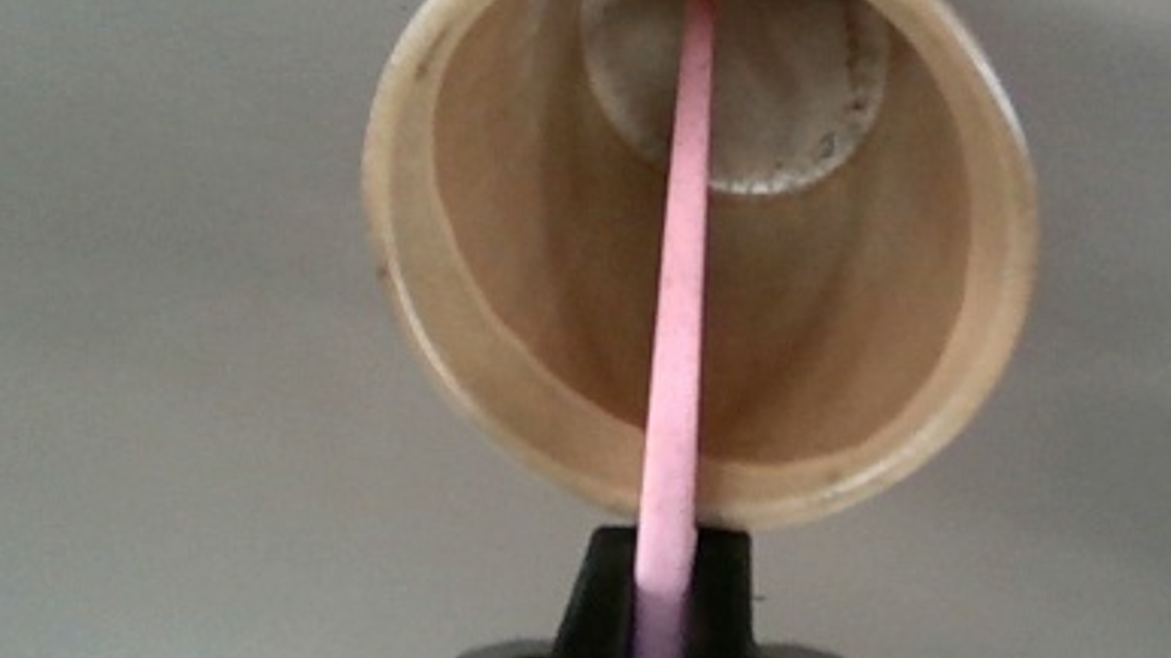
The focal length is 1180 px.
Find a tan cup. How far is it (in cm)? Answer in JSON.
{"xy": [872, 238], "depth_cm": 21.6}
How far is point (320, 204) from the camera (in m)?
0.282
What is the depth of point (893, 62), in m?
0.250
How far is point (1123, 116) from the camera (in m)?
0.266
